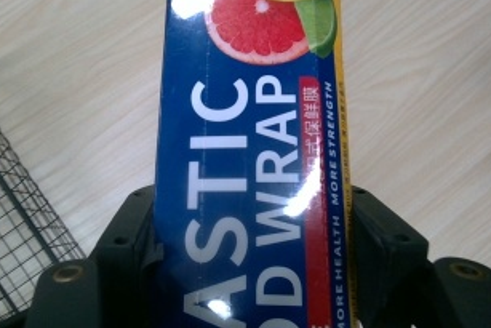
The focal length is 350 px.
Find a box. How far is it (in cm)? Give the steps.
Location: (250, 196)
Opposite edges: (155, 187), (349, 187)
Span in pixels = 349 - 155 = 194 px
True span ≈ 4.6 cm
Depth = focal length · true span / span in pixels = 350 · 4.6 / 194 = 8.3 cm
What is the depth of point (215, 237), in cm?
8.1
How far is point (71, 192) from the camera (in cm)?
30.5
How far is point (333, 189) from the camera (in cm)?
8.1
